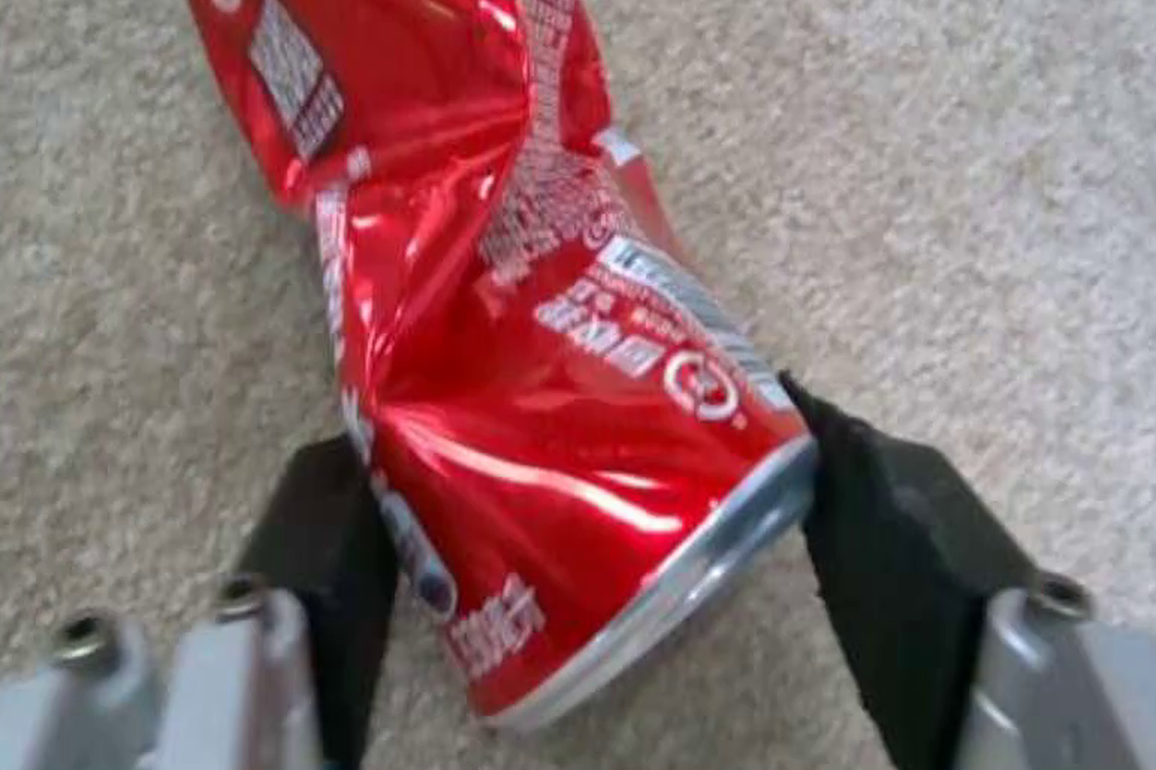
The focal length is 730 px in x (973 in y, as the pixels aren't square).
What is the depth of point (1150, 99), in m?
0.188
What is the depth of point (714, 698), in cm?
12.8
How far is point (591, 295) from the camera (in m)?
0.105
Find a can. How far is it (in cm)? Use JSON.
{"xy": [580, 443], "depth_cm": 9.5}
